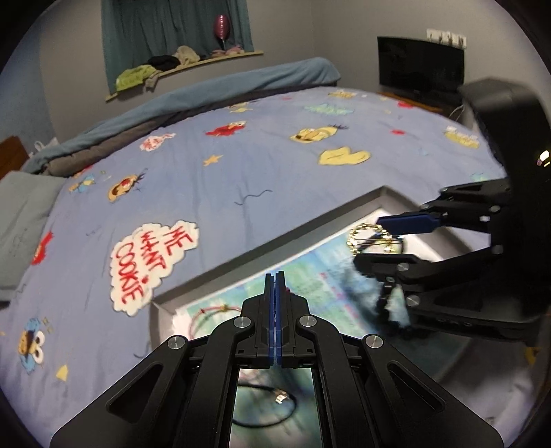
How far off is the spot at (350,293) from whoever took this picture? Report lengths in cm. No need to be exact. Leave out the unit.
18
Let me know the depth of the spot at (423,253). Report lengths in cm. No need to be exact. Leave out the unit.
19
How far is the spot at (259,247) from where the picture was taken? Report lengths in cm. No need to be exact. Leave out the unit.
20
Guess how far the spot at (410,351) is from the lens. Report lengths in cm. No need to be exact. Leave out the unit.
13
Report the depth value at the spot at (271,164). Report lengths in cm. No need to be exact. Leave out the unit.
37
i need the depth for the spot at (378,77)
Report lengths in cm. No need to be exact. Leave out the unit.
122
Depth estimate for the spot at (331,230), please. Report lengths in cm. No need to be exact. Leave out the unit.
23
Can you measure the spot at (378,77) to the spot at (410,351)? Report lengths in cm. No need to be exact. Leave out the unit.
184
